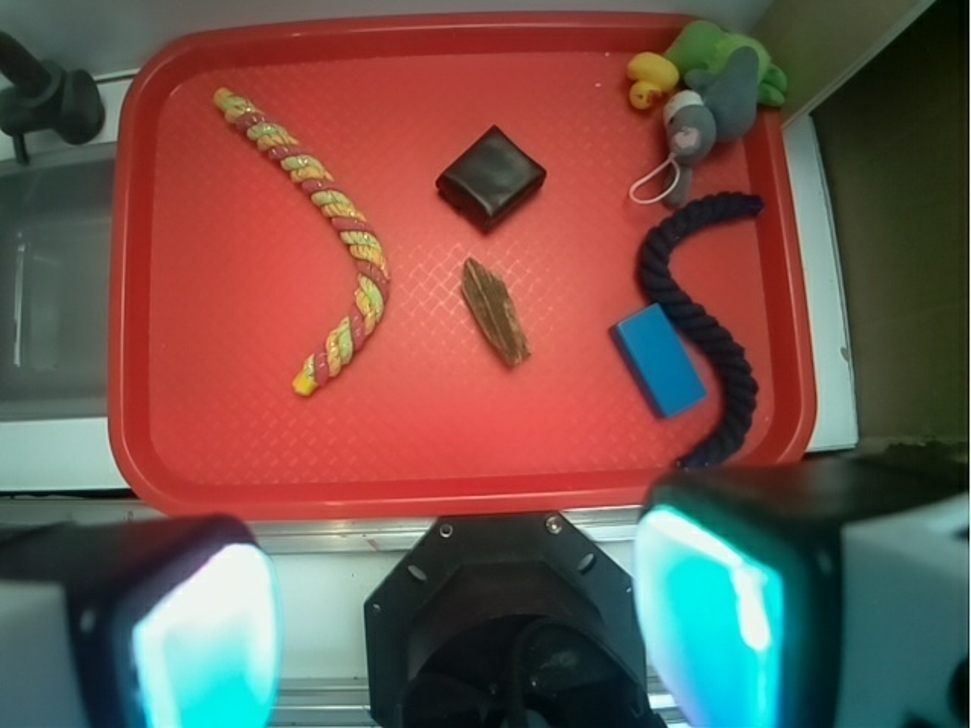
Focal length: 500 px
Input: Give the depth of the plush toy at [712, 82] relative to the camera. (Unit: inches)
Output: The plush toy at [712, 82] is at a depth of 11.0 in.
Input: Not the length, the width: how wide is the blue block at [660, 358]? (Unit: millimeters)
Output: From the image, the width of the blue block at [660, 358] is estimated at 34 mm.
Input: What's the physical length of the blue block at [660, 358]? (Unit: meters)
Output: The longest side of the blue block at [660, 358] is approximately 0.063 m.
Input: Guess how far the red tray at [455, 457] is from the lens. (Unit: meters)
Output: The red tray at [455, 457] has a depth from the camera of 0.286 m.
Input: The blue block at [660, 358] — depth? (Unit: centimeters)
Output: From where the picture was taken, the blue block at [660, 358] is about 28.5 cm away.
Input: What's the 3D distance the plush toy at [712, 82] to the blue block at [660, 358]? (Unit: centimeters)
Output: Going straight from the plush toy at [712, 82] to the blue block at [660, 358] covers 16.6 cm.
